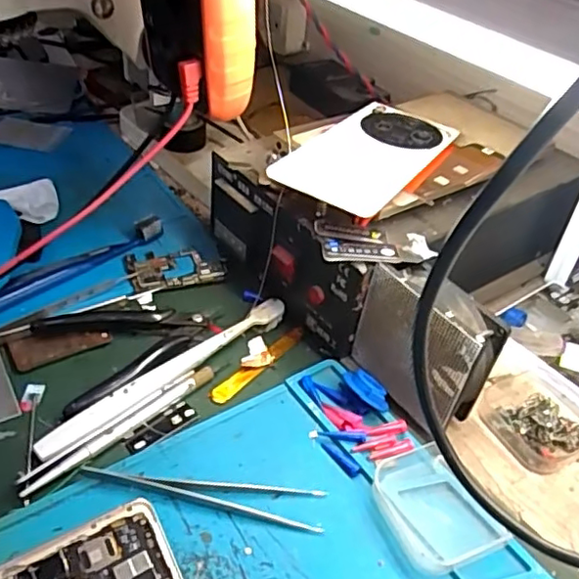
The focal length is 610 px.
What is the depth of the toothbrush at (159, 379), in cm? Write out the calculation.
Opposite edges: (34, 455), (283, 306)
Real size parallel to the image plane ≈ 18.5 cm
Size in pixels = √((283 − 34)² + (455 − 306)²) = 290 px
Distance from the camera = focal length × real size ÷ size in pixels = 610 × 18.5 ÷ 290 = 38.9 cm
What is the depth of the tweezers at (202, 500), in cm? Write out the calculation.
Opposite edges: (83, 468), (323, 530)
Real size parallel to the image plane ≈ 13.1 cm
Size in pixels = √((323 − 83)² + (530 − 468)²) = 248 px
Distance from the camera = focal length × real size ÷ size in pixels = 610 × 13.1 ÷ 248 = 32.2 cm
